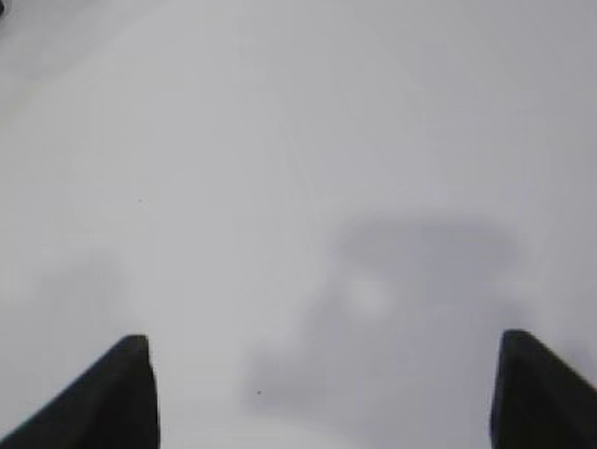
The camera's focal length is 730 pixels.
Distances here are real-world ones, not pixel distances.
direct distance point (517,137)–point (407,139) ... 73 mm
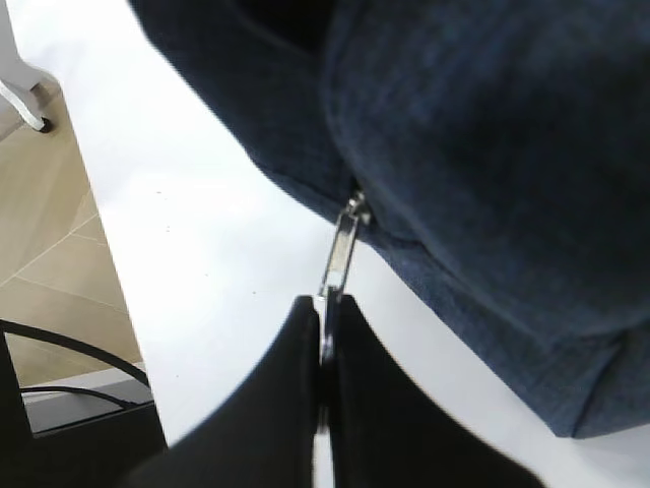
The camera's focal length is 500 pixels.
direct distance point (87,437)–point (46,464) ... 45 mm
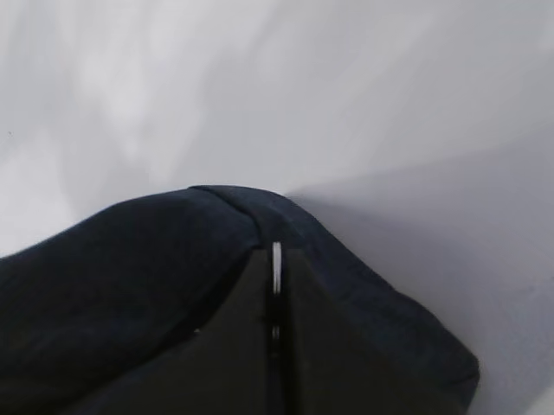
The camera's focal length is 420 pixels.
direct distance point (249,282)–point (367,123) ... 134 mm
